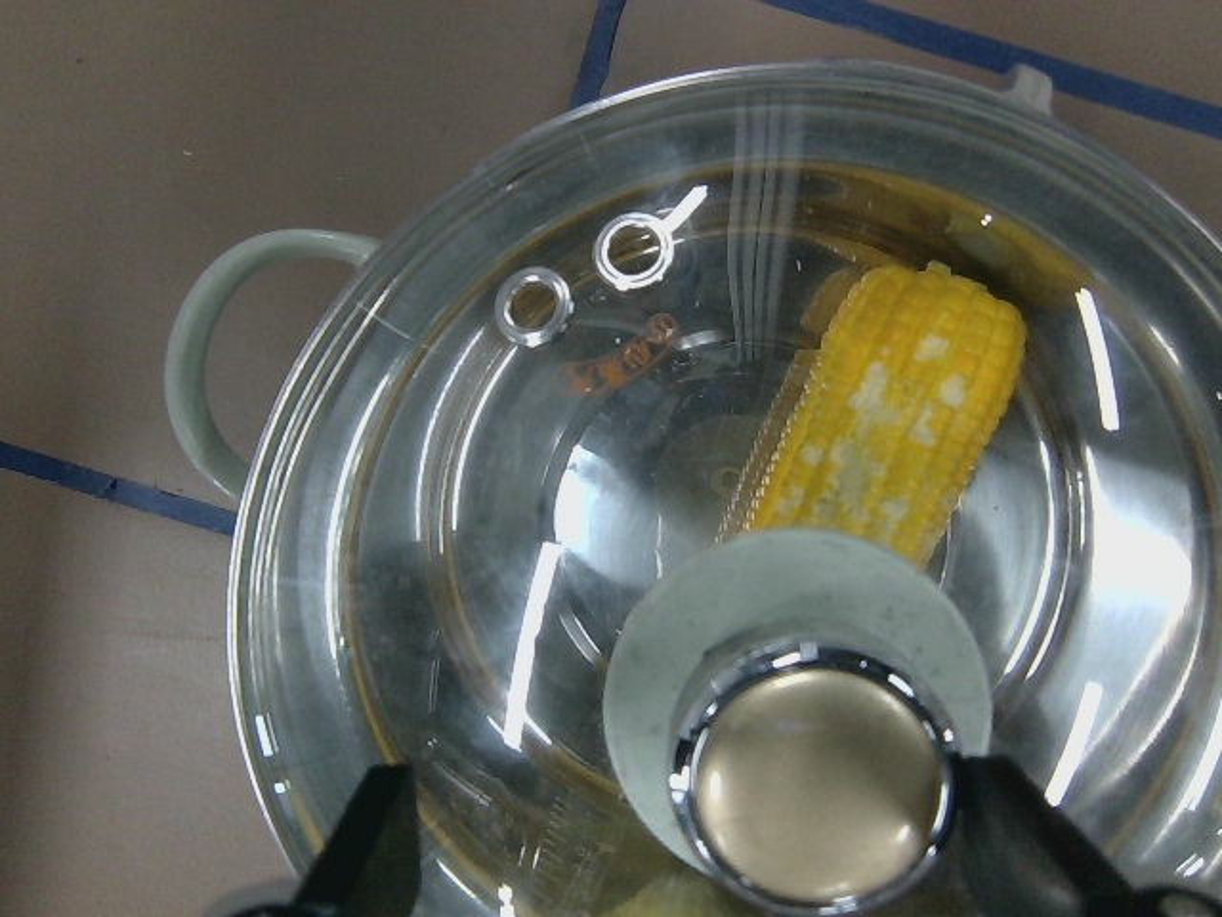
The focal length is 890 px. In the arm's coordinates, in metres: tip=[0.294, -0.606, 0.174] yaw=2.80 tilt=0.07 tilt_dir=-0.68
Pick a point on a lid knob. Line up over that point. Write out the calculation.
Lid knob: at (816, 774)
Spot straight below the gripper: (680, 778)
Gap right in the image: about 0.021 m
Gap up in the image: about 0.011 m
Image right, in the arm's axes = (cos(yaw), sin(yaw)) = (cos(2.80), sin(2.80)) = (-0.942, 0.335)
Image up, in the arm's axes = (-sin(yaw), cos(yaw)) = (-0.335, -0.942)
Move = gap right * image right + gap up * image up = 0.021 * (-0.942, 0.335) + 0.011 * (-0.335, -0.942) = (-0.023, -0.003) m
Goal = tip + move = (0.294, -0.606) + (-0.023, -0.003) = (0.271, -0.609) m
Length of the move = sqrt((-0.023)^2 + (-0.003)^2) = 0.023 m
Lined up before the move (within 0.02 m)? 0.023 >= 0.02, so no
